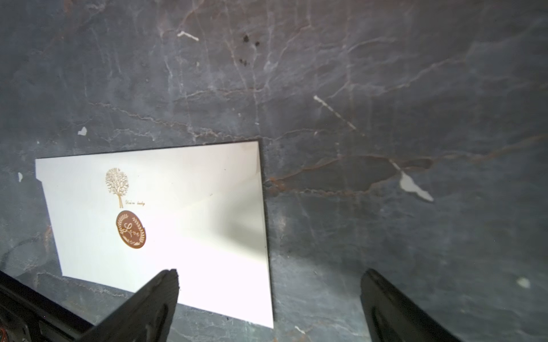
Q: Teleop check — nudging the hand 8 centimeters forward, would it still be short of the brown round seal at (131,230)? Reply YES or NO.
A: NO
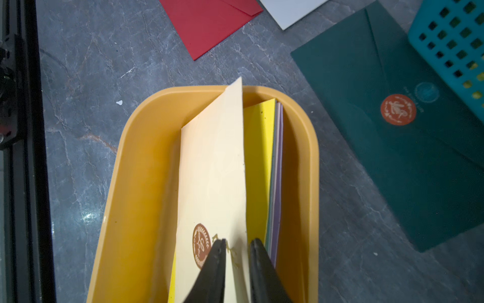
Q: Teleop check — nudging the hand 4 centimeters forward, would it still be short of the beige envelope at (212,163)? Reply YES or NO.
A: YES
